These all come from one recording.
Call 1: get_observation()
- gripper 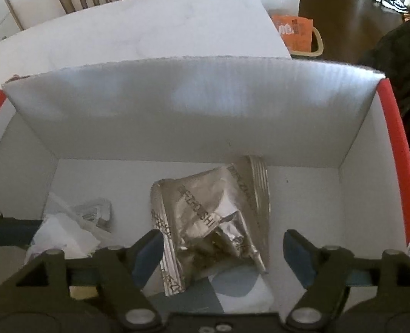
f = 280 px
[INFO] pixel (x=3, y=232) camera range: 13.9 centimeters
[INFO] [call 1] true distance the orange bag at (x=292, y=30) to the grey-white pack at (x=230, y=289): 110.7 centimeters
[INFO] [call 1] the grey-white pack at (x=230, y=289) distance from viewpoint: 15.9 centimeters
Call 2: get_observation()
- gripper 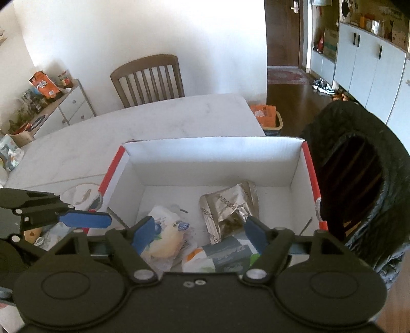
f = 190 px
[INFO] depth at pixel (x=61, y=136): 59.8 centimeters
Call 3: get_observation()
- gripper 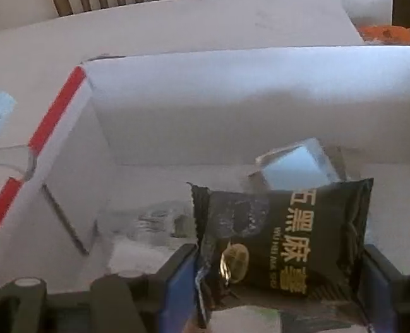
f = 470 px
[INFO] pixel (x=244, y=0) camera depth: 62.5 centimeters
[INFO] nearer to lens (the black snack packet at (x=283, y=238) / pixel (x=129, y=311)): Pixel (x=129, y=311)
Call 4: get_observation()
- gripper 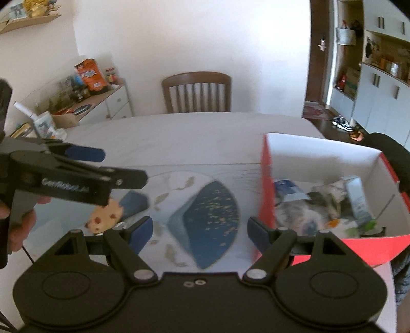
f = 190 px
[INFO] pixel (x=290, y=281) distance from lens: 5.0 centimeters
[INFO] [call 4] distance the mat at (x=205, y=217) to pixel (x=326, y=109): 309.9 centimeters
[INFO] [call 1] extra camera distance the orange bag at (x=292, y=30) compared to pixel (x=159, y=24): 63.4 centimeters
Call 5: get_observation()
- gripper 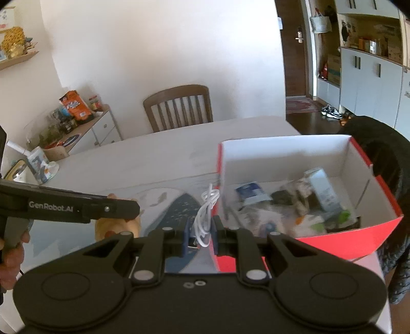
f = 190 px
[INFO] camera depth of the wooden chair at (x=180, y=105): 128.3 centimeters
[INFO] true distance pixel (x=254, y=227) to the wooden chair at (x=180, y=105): 118.2 centimeters
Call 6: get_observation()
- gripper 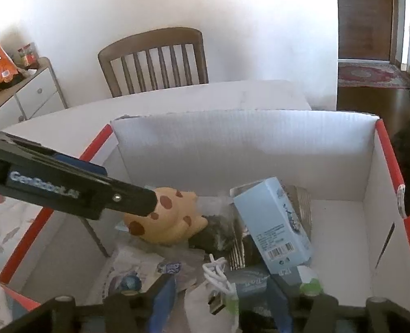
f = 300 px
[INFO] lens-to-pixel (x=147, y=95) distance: 64.9 centimeters
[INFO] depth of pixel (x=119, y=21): 116.1 centimeters
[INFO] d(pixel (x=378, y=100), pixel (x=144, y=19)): 179.8 centimeters
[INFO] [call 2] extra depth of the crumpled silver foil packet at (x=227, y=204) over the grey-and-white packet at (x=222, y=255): 5.5 centimeters
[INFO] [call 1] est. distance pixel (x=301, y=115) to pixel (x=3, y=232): 20.6 centimeters
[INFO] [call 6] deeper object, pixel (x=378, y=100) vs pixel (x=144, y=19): Pixel (x=378, y=100)
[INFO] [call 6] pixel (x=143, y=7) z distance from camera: 112.2 centimeters
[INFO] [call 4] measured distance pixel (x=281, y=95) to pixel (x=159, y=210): 123.3 centimeters
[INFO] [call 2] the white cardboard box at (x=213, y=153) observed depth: 28.1 centimeters
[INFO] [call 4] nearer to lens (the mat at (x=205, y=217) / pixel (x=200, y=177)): The mat at (x=205, y=217)
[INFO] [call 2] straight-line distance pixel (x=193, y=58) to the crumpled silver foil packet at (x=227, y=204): 109.0 centimeters
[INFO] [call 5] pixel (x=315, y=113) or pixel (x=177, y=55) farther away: Pixel (x=315, y=113)
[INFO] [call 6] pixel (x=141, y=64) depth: 127.2 centimeters
